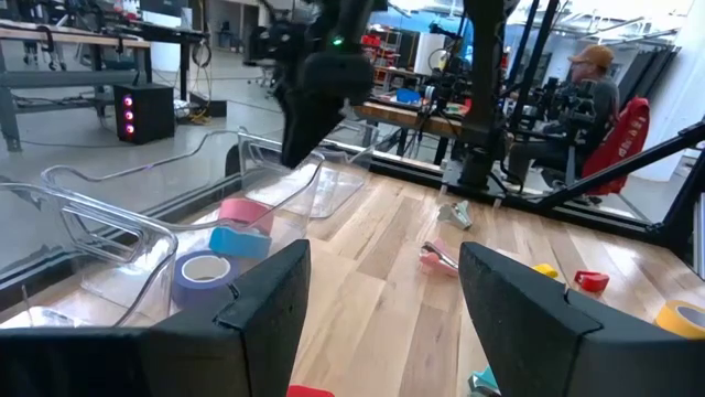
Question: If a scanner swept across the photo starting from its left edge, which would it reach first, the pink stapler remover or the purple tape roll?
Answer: the purple tape roll

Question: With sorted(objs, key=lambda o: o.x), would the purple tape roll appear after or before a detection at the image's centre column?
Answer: before

